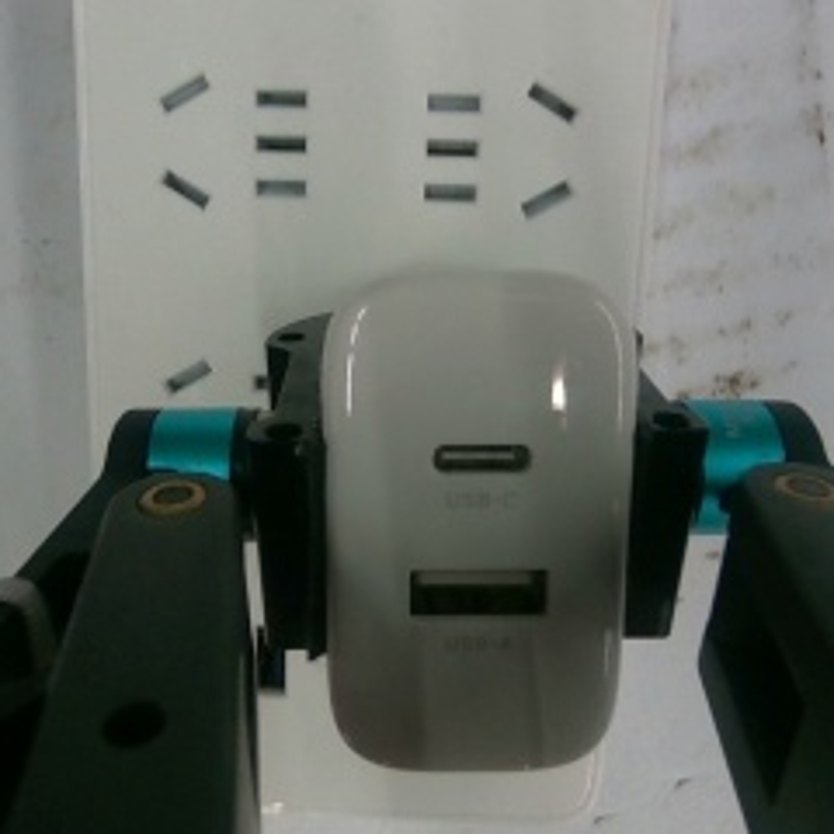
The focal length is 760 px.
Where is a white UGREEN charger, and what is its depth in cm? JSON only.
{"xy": [481, 359], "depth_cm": 8.0}
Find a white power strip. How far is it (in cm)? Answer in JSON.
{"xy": [338, 144], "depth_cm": 11.2}
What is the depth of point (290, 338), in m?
0.114
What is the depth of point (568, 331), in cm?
8.0
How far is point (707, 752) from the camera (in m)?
0.160
